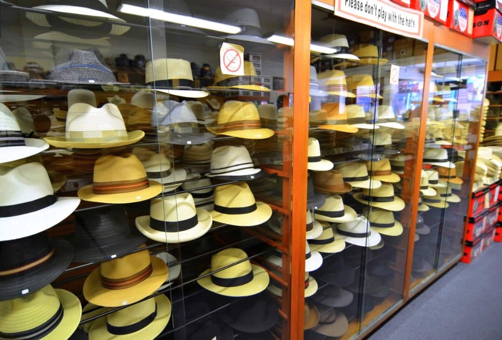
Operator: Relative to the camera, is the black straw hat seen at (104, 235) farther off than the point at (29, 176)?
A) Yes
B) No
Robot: A)
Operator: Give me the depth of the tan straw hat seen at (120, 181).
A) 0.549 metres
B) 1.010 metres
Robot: B)
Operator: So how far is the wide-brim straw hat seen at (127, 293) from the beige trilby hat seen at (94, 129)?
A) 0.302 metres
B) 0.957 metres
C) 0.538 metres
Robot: C)
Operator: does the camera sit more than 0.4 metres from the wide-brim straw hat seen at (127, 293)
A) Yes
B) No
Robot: A)
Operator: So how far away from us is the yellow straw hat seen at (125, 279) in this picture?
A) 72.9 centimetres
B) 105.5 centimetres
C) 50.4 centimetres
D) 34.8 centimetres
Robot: B)
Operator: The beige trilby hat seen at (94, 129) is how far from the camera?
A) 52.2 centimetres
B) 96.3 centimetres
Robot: B)
